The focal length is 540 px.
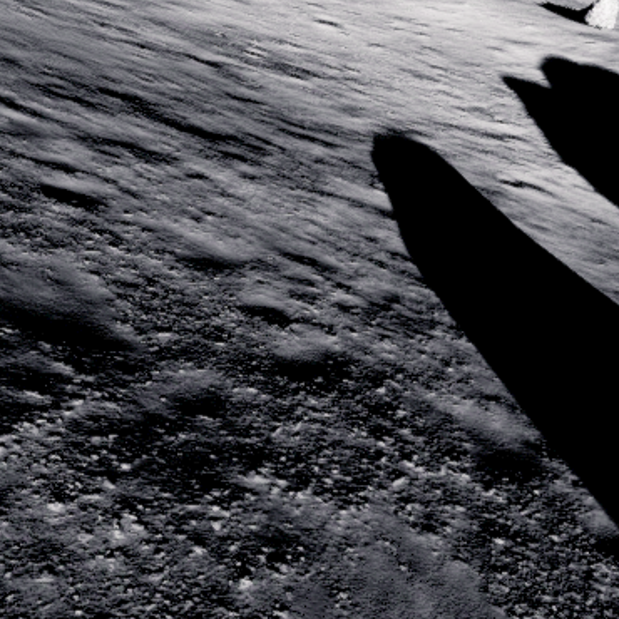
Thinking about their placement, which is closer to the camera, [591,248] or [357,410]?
[357,410]

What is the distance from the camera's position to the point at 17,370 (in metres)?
3.99

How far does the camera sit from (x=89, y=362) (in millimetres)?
4407

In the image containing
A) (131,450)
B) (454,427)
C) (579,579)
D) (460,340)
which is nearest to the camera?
(131,450)

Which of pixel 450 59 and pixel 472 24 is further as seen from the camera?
pixel 472 24

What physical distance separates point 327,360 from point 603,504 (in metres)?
2.96

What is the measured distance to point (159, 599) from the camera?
2915mm

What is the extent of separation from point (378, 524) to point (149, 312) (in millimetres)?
3013

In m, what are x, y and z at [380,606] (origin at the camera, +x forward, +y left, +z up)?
(3.44, -0.44, -1.88)

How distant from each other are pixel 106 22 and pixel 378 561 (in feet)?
60.9

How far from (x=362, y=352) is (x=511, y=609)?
10.0 ft

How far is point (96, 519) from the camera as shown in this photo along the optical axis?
3185 millimetres

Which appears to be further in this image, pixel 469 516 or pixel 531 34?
pixel 531 34

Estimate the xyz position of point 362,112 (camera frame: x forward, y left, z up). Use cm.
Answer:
(1801, -170, 655)

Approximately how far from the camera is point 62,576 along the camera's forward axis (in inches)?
111

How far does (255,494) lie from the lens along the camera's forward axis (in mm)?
3855

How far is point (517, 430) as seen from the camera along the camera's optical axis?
5.99m

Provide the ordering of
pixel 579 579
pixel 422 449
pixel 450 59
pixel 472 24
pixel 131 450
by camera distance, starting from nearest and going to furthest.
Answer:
pixel 131 450, pixel 579 579, pixel 422 449, pixel 450 59, pixel 472 24

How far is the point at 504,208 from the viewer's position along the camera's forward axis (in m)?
14.7

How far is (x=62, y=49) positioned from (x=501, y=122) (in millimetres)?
16829

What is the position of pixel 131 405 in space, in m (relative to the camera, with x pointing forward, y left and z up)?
(4.17, 1.43, -0.77)

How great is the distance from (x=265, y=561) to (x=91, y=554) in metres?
1.07

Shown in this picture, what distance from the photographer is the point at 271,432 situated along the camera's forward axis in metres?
4.53
